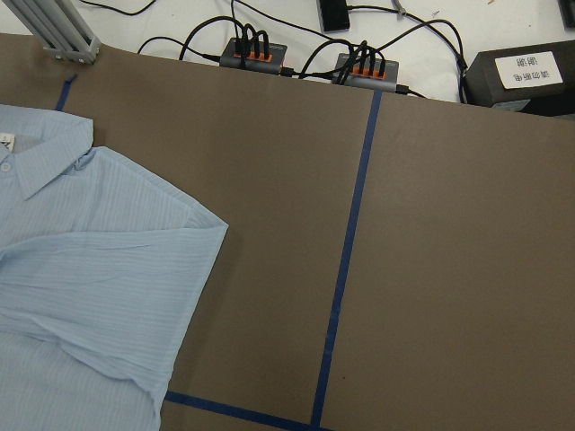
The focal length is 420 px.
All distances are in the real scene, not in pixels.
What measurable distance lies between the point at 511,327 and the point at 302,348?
22.3 centimetres

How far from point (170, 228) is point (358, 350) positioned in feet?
0.827

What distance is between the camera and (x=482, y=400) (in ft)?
1.385

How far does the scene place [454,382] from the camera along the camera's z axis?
0.428m

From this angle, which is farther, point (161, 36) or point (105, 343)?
point (161, 36)

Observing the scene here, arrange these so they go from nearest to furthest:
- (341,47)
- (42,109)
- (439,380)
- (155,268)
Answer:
(439,380), (155,268), (42,109), (341,47)

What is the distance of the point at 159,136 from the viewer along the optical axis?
523 mm

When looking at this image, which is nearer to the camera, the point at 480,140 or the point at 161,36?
the point at 480,140

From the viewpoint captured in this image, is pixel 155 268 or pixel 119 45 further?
pixel 119 45

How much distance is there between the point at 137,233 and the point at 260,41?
344 mm

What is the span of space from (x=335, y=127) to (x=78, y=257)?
1.123 feet

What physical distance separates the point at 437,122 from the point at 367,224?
0.158 metres

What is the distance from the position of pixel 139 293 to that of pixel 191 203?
0.385ft

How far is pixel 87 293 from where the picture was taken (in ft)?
1.545

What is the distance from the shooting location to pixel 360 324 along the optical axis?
448mm

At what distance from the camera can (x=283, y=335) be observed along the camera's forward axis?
449mm

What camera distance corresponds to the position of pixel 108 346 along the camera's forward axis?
0.449m

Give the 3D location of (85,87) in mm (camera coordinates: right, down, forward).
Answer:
(-267, -167, 547)

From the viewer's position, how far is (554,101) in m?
0.561

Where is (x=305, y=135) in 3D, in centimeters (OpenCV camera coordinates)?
(2.0, -9.8, 51.3)

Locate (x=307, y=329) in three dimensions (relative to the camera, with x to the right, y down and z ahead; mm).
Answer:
(21, 125, 449)

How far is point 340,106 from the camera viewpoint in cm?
52.1

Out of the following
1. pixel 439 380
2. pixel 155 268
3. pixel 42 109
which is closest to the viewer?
pixel 439 380
